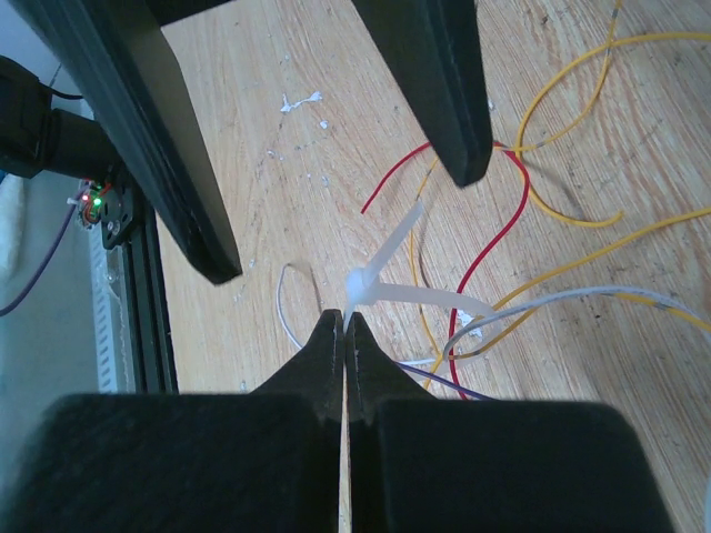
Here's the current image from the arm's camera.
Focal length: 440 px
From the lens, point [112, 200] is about 45 cm away.
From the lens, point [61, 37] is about 6 cm away.
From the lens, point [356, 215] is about 25 cm away.
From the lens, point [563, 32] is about 19 cm away.
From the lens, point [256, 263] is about 30 cm away.
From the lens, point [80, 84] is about 7 cm away.
